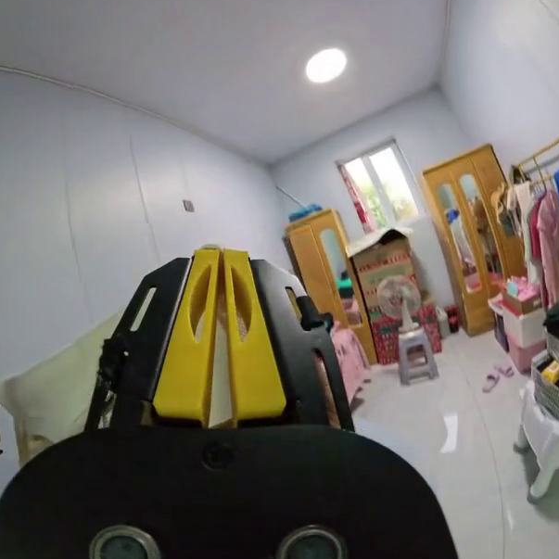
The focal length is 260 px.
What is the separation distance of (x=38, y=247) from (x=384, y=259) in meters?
3.341

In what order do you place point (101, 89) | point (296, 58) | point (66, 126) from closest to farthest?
point (66, 126), point (101, 89), point (296, 58)

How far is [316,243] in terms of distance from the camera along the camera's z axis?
11.452 feet

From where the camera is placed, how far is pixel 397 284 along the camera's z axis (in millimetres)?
2732

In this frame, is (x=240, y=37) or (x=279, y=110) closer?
(x=240, y=37)

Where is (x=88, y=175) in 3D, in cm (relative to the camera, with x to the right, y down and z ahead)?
(-122.6, -68.4, 129.2)

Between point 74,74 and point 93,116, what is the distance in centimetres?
45.6

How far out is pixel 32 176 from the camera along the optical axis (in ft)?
3.068

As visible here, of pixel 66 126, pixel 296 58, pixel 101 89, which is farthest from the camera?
pixel 296 58

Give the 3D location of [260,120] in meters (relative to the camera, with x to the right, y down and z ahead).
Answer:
(-0.169, -2.011, 2.939)

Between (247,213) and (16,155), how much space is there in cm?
249.4

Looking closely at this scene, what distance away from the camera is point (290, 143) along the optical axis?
370.7cm

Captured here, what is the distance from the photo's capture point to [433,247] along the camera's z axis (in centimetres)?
338.9

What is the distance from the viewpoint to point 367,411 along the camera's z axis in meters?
2.452

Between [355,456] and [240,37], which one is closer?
[355,456]

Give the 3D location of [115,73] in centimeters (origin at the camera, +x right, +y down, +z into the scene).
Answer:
(-127.9, -173.8, 142.8)

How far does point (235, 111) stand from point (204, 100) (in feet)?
1.529

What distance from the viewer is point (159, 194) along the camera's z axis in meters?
1.865

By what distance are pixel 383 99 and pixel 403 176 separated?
114.3cm

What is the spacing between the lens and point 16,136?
831 millimetres

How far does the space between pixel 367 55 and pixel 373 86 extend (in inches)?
25.06

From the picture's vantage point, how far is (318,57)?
2113 millimetres
